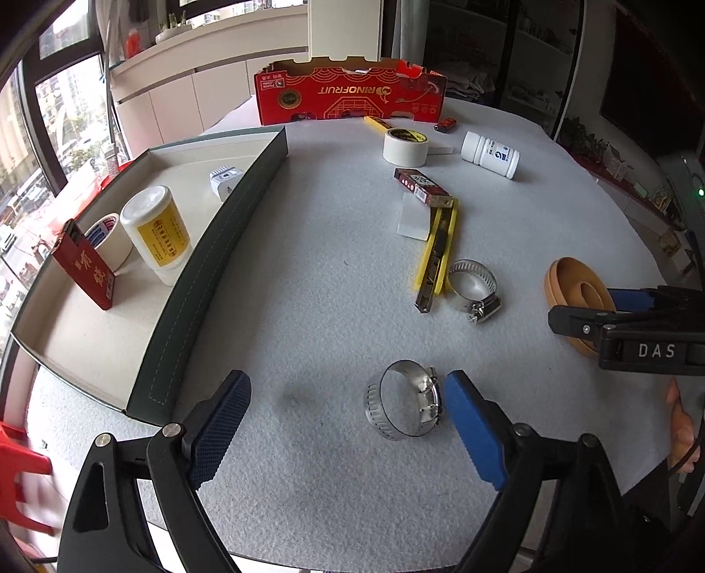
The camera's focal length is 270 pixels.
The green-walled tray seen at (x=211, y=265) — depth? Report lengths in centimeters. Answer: 15.1 centimeters.
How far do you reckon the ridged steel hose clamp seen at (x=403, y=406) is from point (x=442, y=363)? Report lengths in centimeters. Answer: 3.2 centimeters.
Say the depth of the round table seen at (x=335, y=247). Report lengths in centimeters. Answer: 18.3 centimeters.
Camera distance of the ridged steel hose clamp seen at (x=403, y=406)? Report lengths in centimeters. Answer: 12.4 centimeters.
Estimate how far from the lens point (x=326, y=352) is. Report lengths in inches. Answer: 5.5 inches.
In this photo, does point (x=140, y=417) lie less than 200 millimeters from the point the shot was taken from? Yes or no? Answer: Yes.
